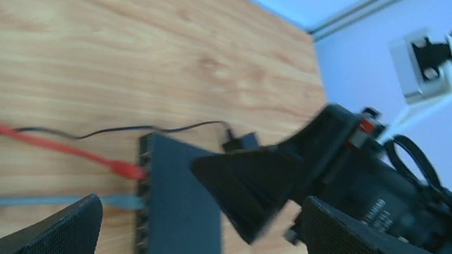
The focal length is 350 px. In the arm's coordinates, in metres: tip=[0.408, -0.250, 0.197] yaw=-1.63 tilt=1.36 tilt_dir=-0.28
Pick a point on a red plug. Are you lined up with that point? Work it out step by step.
Red plug: pixel (132, 170)
Where the gripper would land if it went straight down: (37, 251)
Error right in the picture: about 0.066 m
Error up in the picture: about 0.079 m
Picture right, in the arm's axes = (cos(yaw), sin(yaw)) = (cos(-1.63), sin(-1.63)) = (-0.059, -0.998)
Picture up, in the arm's axes = (-sin(yaw), cos(yaw)) = (0.998, -0.059)
Move = error right * picture right + error up * picture up = 0.066 * (-0.059, -0.998) + 0.079 * (0.998, -0.059) = (0.075, -0.071) m
Goal = tip + move = (0.408, -0.250) + (0.075, -0.071) = (0.483, -0.321) m
Distance to move = sqrt(0.075^2 + (-0.071)^2) = 0.103 m
Lined up (within 0.02 m)? 0.103 >= 0.02, so no
